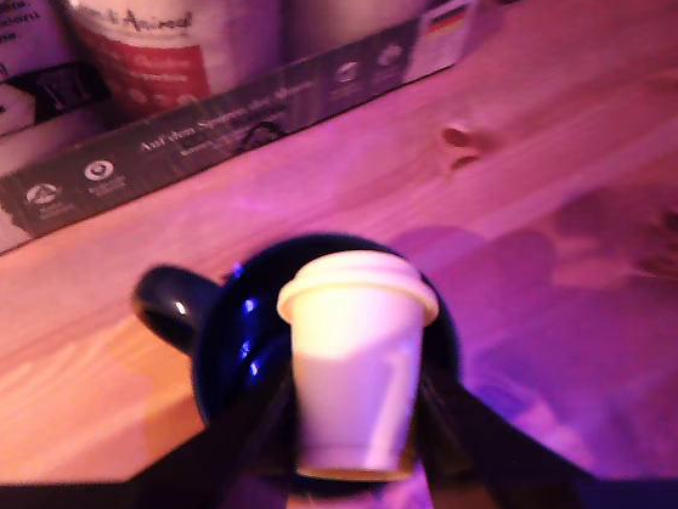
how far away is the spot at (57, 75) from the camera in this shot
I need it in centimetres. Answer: About 21.1 centimetres
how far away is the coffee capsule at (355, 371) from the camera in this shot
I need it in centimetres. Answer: About 10.6 centimetres
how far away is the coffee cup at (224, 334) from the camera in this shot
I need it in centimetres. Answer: About 18.1 centimetres
